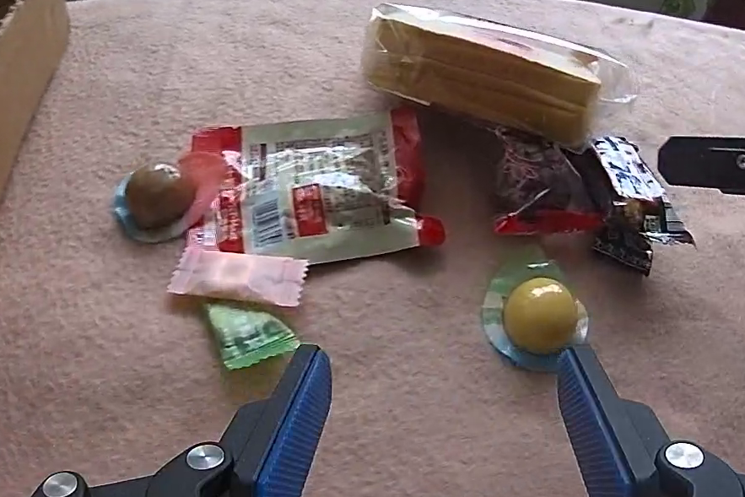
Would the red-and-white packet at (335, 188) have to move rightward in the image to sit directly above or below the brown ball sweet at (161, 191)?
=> no
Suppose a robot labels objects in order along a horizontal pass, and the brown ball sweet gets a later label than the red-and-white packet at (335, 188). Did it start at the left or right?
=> right
